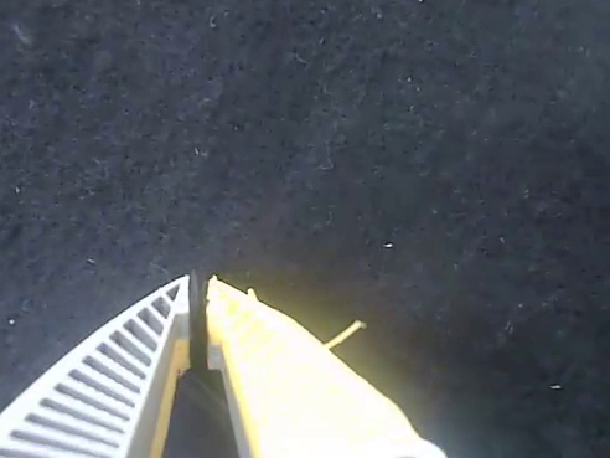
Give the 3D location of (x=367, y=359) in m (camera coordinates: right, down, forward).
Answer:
(0.013, 0.028, 0.125)

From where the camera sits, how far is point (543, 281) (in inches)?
5.06

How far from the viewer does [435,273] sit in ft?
0.418

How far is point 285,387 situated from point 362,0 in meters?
0.091

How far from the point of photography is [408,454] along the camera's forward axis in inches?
2.97

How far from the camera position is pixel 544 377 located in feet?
0.415

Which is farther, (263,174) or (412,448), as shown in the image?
(263,174)

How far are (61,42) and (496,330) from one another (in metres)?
0.119

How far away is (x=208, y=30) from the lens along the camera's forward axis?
130 mm

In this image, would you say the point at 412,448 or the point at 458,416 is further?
the point at 458,416

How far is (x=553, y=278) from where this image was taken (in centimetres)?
12.9

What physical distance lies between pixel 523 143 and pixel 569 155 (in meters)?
0.010

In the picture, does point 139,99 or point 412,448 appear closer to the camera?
point 412,448

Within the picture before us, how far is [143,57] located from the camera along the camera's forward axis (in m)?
0.129

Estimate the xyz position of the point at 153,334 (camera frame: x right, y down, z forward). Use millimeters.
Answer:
(-28, 19, 101)

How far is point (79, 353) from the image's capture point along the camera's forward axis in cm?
9.3

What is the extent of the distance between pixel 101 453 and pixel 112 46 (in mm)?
92

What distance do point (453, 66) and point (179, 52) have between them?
6.4 centimetres

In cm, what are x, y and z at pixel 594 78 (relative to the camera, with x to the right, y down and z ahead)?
(6.6, -3.4, 13.4)

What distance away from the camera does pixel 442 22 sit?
0.133 metres

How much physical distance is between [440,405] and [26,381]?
0.090 metres
